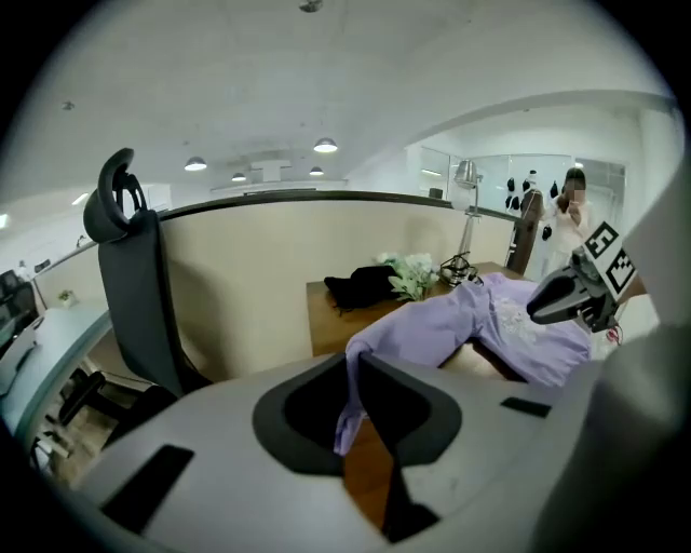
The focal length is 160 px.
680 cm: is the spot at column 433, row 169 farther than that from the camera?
no
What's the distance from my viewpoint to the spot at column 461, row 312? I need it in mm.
311 mm
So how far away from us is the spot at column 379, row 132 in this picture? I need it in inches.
109.5 in
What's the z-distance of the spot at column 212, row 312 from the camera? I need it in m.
0.465 m
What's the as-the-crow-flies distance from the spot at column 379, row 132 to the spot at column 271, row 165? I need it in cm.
340.9 cm
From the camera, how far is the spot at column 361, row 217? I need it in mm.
488 mm
